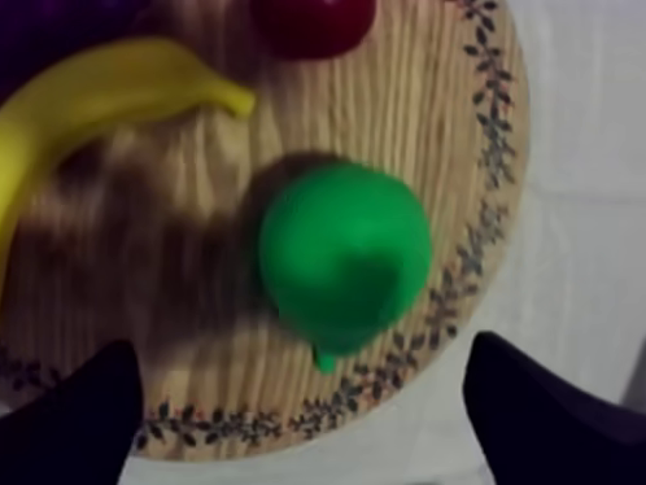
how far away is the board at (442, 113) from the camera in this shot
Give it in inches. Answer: 9.2 in
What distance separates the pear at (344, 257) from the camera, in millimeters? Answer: 180 mm
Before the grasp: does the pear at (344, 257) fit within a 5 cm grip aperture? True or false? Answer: false
